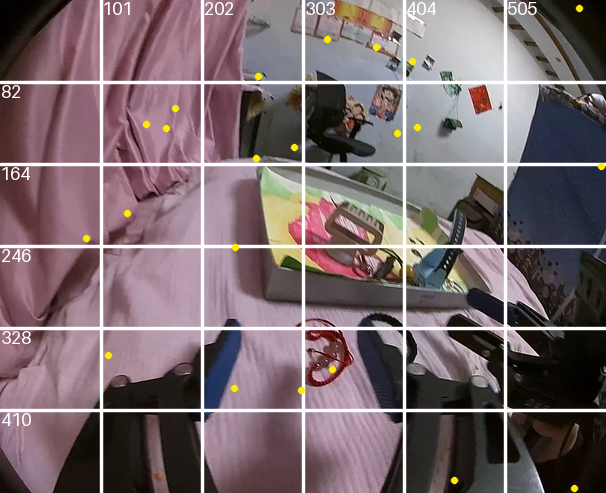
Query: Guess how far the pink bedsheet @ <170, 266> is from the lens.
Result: Approximately 6.7 in.
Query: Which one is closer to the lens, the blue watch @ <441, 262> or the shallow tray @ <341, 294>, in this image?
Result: The shallow tray.
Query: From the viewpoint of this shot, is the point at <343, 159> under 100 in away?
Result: Yes.
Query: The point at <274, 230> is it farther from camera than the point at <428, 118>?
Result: No.
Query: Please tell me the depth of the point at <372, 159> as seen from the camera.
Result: Approximately 78.9 in.
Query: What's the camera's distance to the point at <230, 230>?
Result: Approximately 8.9 in.
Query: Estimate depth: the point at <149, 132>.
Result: Approximately 18.5 in.
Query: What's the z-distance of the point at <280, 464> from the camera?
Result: Approximately 3.2 in.
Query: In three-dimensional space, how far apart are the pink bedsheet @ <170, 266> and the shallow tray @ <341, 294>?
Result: Approximately 5.5 in.
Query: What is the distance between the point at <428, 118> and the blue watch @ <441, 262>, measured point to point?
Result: Approximately 91.8 in.
